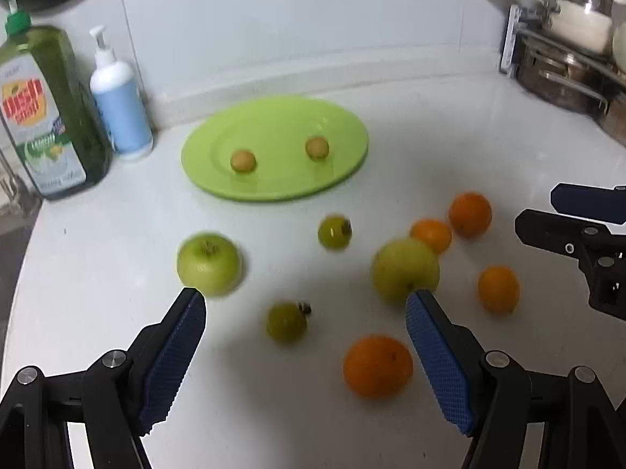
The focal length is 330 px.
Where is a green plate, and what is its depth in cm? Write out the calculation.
Position in the image: (341, 126)
Endpoints: (181, 153), (368, 144)
Size in pixels = √((368 − 181)² + (153 − 144)²) = 187 px
True size ≈ 21.9 cm
Depth = focal length × true size ÷ size in pixels = 330 × 21.9 ÷ 187 = 38.6 cm
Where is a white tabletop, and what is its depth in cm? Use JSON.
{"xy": [255, 433], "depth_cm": 17.0}
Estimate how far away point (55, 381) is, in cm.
6.1
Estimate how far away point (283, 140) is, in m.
0.41
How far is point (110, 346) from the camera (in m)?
0.21
